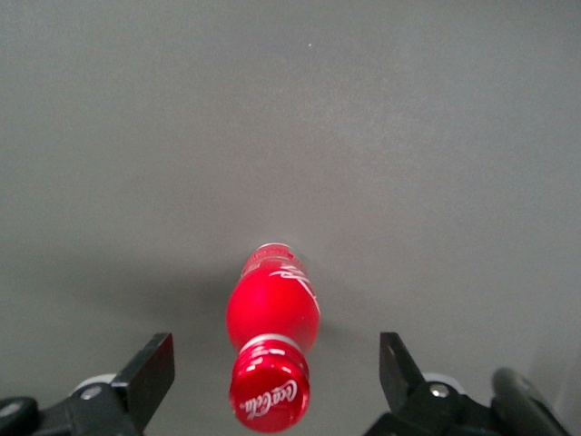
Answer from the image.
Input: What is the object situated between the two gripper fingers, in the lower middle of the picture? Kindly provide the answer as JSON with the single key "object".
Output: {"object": "red Coca-Cola bottle"}
Input: Hey, is the bottle at pixel (272, 350) within 0.9 inches of your fingertips right now?
Output: No
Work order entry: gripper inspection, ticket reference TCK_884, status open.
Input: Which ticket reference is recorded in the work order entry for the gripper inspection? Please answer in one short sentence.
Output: The recorded ticket reference is TCK_884.
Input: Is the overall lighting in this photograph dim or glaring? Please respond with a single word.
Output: Dim
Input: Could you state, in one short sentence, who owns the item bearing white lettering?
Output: The photograph does not reveal who owns that item.
